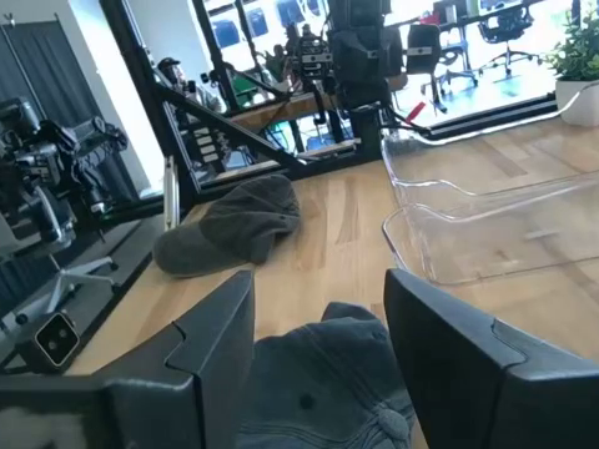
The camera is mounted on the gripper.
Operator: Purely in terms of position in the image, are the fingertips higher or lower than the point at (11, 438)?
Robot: higher
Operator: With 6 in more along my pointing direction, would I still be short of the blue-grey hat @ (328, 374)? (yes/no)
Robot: no
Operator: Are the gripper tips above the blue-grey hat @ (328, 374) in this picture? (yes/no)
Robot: yes
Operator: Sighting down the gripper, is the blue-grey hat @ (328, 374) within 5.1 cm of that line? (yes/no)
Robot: no
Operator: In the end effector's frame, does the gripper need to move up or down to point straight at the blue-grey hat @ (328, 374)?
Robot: down
